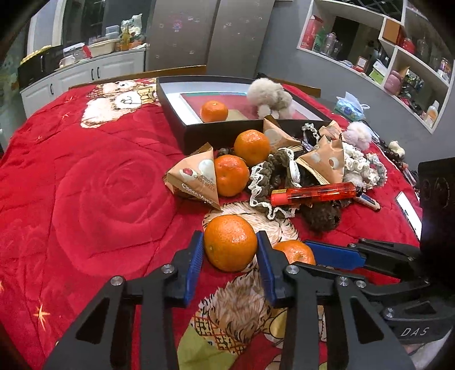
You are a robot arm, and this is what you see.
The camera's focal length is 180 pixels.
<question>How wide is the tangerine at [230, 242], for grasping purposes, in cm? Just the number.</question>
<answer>3.4</answer>
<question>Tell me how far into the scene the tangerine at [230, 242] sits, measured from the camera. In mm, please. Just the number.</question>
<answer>101</answer>
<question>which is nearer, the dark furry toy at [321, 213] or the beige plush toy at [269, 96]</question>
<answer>dark furry toy</answer>
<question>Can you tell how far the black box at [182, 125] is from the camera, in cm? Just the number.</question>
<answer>16.6</answer>
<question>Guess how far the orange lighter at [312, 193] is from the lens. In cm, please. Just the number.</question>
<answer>14.1</answer>
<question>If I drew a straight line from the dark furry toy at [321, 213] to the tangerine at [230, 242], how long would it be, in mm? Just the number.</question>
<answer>88</answer>
